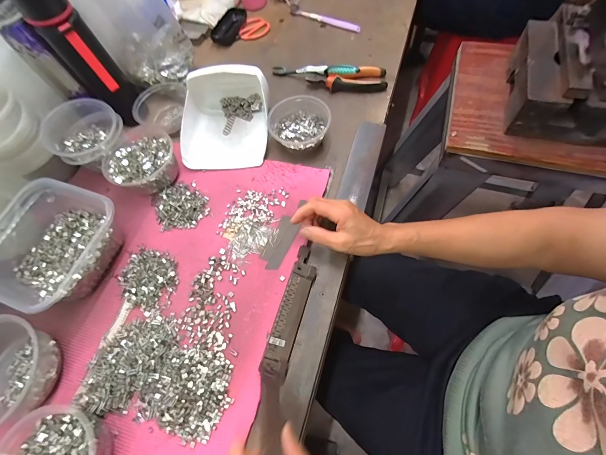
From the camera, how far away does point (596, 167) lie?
0.499 metres

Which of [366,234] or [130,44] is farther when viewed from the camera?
[130,44]

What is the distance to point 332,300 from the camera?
42.1 centimetres

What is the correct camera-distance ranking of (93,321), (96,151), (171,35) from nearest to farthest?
(93,321) → (96,151) → (171,35)

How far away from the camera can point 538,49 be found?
51.1 cm

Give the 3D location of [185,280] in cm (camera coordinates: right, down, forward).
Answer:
(-17.4, 7.9, 44.0)

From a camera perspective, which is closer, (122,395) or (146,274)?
(122,395)

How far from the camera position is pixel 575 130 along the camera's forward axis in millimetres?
499

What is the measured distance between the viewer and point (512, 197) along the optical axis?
1.151 meters

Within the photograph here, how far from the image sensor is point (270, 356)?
0.376m

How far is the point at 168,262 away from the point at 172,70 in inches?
15.47

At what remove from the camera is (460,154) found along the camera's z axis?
0.558 m

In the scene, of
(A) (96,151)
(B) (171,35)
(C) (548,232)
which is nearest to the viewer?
(C) (548,232)

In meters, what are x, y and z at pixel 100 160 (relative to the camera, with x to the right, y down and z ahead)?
(-0.343, -0.114, 0.502)

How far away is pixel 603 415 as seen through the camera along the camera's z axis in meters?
0.208

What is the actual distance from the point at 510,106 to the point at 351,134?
0.294 meters

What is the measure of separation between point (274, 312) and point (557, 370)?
0.998 ft

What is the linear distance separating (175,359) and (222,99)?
1.529ft

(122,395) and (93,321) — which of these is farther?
(93,321)

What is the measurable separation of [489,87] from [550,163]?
19.5 cm

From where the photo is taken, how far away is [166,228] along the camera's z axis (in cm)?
48.0

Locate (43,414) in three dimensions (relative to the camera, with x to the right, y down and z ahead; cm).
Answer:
(-29.1, 21.0, 33.3)

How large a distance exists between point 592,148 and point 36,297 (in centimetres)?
89.8
